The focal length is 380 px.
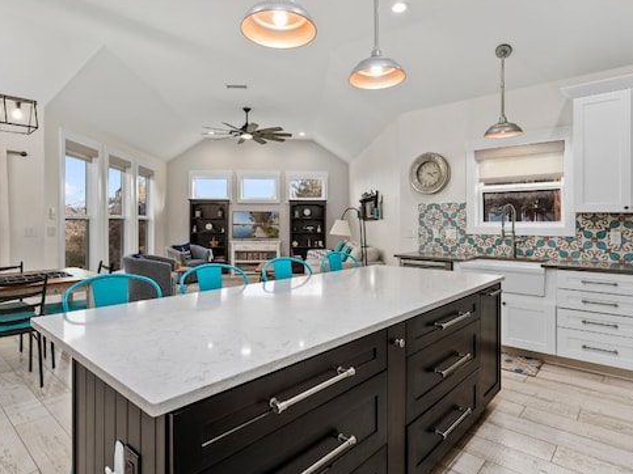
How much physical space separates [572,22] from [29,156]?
18.3 feet

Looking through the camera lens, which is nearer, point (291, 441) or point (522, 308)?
point (291, 441)

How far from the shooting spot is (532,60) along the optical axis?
3.59 metres

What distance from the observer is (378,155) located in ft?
20.3

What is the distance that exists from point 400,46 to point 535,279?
258 centimetres

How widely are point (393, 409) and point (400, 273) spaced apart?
139 cm

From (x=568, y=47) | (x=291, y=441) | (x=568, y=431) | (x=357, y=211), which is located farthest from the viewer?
(x=357, y=211)

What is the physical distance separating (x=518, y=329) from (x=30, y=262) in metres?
5.23

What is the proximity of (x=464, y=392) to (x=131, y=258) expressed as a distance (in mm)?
3785

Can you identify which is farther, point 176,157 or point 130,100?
point 176,157

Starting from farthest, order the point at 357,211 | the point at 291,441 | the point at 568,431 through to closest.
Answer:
1. the point at 357,211
2. the point at 568,431
3. the point at 291,441

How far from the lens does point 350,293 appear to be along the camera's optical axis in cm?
194

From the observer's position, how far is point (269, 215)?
333 inches

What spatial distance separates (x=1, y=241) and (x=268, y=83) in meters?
3.67

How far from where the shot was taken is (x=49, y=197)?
450cm

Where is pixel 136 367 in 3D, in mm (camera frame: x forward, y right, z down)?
(956, -449, 325)

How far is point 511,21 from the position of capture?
325cm

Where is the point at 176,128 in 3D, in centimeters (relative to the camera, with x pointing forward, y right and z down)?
(685, -253, -195)

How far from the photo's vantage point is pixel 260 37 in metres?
1.80

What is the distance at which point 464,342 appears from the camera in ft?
6.61

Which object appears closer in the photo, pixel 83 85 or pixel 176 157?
pixel 83 85

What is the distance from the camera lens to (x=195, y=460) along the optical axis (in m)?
0.84

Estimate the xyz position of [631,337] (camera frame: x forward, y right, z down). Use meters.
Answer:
(2.91, 2.40, 0.76)
